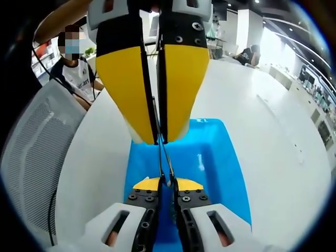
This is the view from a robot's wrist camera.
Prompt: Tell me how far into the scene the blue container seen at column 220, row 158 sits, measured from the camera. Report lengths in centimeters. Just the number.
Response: 13.6

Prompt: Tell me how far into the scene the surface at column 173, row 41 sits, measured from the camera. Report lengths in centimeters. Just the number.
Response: 3.7

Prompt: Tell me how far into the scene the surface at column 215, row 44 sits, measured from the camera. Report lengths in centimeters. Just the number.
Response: 153.0

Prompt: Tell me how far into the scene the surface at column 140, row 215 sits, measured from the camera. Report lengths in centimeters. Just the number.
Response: 4.8

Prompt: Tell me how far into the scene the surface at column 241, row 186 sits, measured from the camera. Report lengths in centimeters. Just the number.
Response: 8.5

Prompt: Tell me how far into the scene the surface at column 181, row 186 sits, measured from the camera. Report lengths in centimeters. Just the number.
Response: 8.4

